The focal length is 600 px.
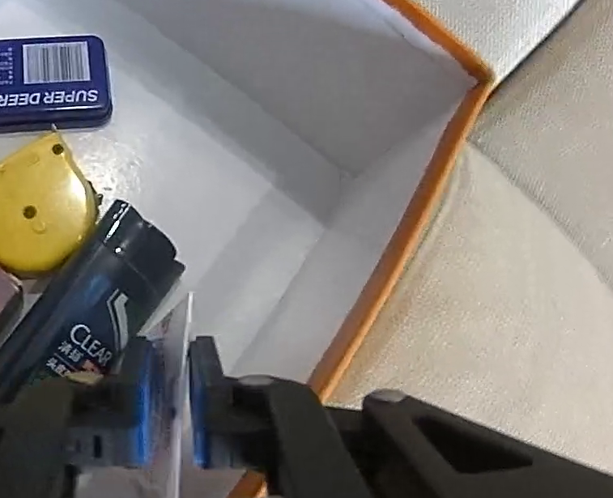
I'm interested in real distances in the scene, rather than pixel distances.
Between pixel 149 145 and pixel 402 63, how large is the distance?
11.8 cm

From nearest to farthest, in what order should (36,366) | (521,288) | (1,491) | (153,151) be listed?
1. (1,491)
2. (36,366)
3. (153,151)
4. (521,288)

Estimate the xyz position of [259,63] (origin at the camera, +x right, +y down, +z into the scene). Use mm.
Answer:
(-20, -85, 267)

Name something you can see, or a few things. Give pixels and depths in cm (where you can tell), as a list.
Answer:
- thin white printed card (181, 391)
- orange-rimmed white cardboard box (427, 43): 22.2 cm

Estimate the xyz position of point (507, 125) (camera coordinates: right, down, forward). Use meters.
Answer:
(0.117, -0.069, 0.328)

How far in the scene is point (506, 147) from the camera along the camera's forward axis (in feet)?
1.096

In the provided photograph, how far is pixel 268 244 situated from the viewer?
0.269 meters

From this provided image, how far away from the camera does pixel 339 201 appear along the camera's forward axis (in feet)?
0.940

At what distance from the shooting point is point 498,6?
29.1cm

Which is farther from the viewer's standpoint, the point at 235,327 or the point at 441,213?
the point at 441,213

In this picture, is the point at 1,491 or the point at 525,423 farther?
the point at 525,423

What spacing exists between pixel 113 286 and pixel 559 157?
250mm

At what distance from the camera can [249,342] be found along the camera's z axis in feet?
0.839

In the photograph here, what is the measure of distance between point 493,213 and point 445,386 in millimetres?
105

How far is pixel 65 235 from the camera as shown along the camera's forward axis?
0.770ft

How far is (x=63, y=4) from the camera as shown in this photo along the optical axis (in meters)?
0.267

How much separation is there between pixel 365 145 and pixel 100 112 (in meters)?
0.122

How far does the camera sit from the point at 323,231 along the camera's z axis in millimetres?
279
